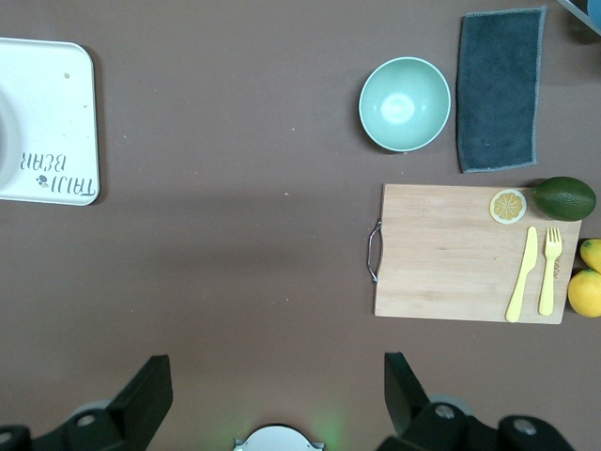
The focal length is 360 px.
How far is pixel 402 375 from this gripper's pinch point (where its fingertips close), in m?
0.059

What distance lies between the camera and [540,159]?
591 millimetres

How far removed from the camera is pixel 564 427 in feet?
2.266

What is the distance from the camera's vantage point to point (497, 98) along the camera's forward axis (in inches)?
22.45

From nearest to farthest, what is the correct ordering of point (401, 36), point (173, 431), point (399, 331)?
1. point (401, 36)
2. point (399, 331)
3. point (173, 431)

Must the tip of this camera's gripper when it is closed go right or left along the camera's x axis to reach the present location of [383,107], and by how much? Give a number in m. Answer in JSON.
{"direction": "right", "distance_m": 0.140}

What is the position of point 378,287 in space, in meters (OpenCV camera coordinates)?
(0.135, 0.108, 0.644)

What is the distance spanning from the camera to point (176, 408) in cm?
72.9

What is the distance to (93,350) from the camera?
2.328 ft

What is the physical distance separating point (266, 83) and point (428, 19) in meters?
0.269

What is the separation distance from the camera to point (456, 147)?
1.946ft

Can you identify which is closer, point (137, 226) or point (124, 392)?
point (124, 392)

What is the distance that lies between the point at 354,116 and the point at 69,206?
526 mm

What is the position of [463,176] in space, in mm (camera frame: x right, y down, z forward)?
(268, -85, 602)

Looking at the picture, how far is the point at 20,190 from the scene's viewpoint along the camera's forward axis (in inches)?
25.25

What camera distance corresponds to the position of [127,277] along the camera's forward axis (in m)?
0.671

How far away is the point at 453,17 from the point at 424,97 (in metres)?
0.128

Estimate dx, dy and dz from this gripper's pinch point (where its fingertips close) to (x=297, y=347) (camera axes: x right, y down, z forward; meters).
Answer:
(0.001, 0.167, 0.521)

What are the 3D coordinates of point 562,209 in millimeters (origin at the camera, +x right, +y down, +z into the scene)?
(391, -25, 540)

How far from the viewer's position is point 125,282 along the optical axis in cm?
67.4

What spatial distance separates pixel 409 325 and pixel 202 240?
40.7 cm

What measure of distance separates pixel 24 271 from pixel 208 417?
452mm

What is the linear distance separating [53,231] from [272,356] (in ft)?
1.530

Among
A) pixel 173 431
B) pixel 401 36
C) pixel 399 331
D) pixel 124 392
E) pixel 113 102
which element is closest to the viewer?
pixel 124 392

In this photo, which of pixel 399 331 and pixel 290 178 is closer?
pixel 290 178

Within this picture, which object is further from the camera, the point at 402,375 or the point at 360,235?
the point at 360,235

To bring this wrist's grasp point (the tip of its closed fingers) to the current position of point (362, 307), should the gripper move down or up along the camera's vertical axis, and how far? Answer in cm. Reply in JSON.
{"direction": "down", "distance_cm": 8.7}
